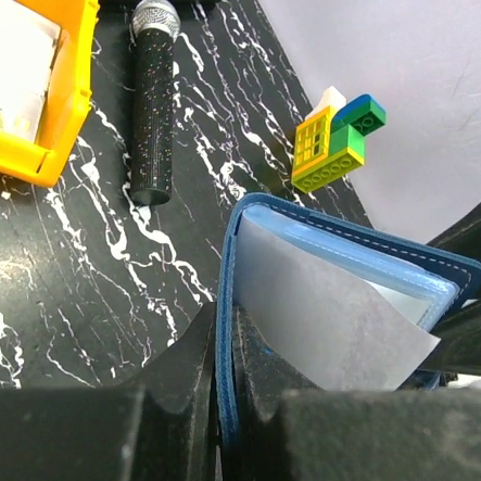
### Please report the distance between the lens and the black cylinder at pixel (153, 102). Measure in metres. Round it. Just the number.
0.42

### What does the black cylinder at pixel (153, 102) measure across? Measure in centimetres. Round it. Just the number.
4

